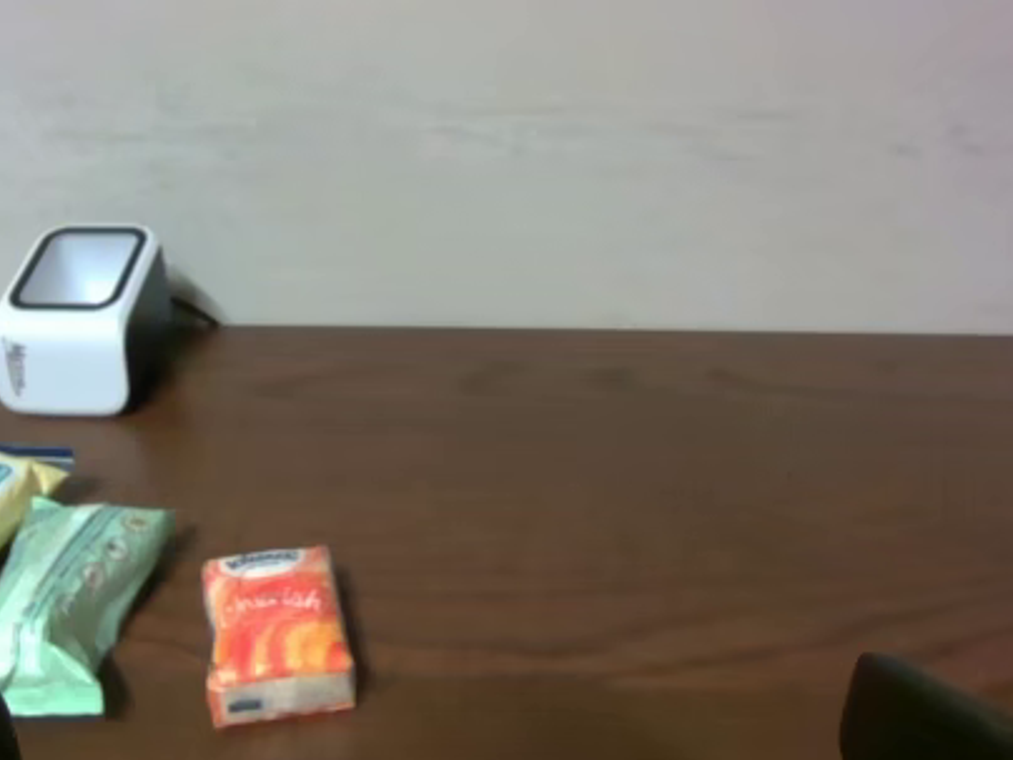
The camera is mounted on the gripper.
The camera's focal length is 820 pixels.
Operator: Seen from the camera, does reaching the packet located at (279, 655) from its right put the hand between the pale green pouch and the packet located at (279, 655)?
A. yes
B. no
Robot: B
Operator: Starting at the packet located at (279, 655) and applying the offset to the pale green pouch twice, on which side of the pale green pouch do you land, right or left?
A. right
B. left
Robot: B
